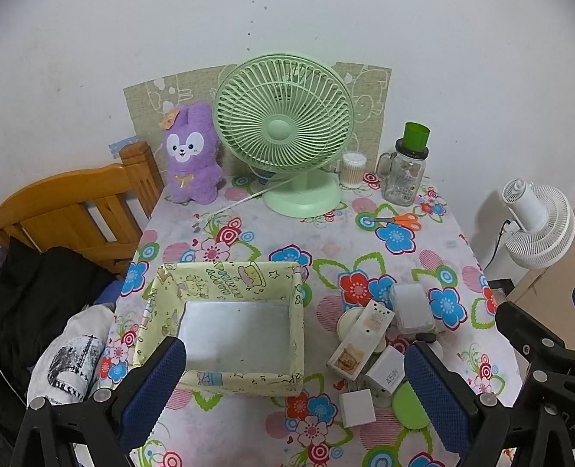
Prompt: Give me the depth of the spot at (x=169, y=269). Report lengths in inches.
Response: 13.7

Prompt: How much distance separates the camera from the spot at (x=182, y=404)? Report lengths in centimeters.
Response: 29.4

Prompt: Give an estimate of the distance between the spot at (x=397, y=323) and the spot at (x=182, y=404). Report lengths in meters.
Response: 0.346

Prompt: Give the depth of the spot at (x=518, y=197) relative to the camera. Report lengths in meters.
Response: 0.534

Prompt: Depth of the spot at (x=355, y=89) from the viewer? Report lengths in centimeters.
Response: 52.1

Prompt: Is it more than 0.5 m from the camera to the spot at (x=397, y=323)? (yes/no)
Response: No

